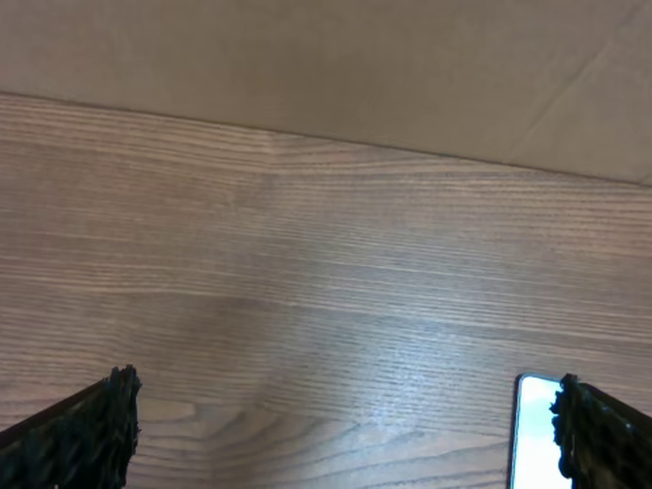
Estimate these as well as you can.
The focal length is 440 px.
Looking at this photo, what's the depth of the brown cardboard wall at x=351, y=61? Approximately 333 millimetres.
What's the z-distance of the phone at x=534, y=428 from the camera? The phone at x=534, y=428 sits about 356 millimetres away.
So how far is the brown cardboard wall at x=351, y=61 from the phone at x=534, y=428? Roughly 331 millimetres in a straight line.
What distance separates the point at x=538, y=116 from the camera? 359 millimetres or so.
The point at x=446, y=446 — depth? I'd estimate 357 millimetres.
